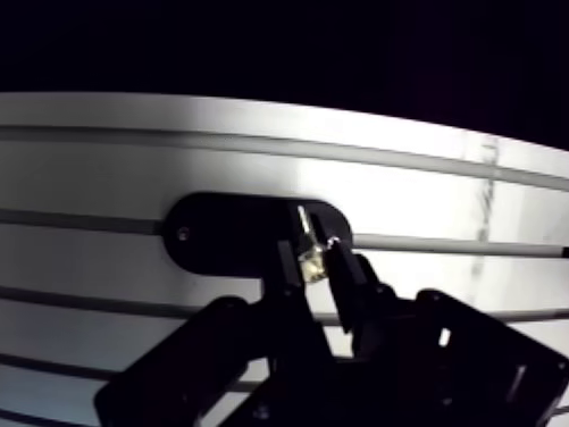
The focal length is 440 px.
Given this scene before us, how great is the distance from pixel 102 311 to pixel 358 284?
166mm

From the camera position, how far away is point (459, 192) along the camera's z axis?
10.16 inches

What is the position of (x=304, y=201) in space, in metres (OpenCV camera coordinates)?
(0.011, -0.007, 0.239)

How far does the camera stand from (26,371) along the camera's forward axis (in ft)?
0.782

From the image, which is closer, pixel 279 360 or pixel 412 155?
pixel 279 360

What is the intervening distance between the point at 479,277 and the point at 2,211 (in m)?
0.309

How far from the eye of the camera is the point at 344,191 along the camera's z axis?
0.247 metres

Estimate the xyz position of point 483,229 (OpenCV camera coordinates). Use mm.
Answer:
(131, 10, 266)

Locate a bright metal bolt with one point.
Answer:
(310, 260)

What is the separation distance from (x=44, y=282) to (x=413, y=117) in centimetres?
24.2

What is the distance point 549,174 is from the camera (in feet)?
0.876

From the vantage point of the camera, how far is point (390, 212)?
0.253 metres

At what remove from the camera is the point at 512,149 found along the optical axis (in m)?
0.259

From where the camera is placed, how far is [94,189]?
0.739ft

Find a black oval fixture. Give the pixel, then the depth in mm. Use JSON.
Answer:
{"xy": [210, 233], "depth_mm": 229}

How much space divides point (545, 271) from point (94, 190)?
12.28 inches

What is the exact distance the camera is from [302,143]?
243mm

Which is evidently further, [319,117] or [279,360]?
[319,117]

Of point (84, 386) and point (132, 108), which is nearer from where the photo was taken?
point (132, 108)
